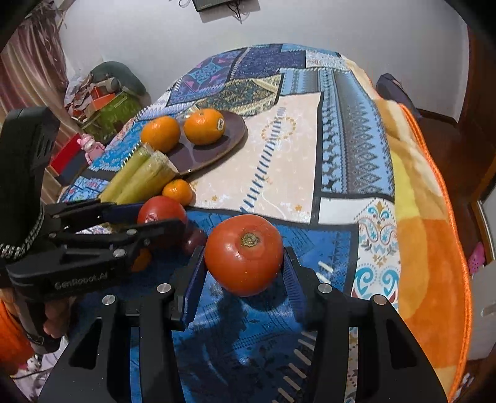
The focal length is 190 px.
Q1. From the camera's view, which of the two is not the rightmost: the pink toy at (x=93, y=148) or the red tomato at (x=243, y=249)?
A1. the pink toy

Q2. Which vertical line of a 3x3 composition grid lies closer to the pink toy: right or left?
A2. left

Q3. Would a depth camera at this viewpoint give the red tomato at (x=243, y=249) a lesser depth reading than the pink toy?
A3. yes

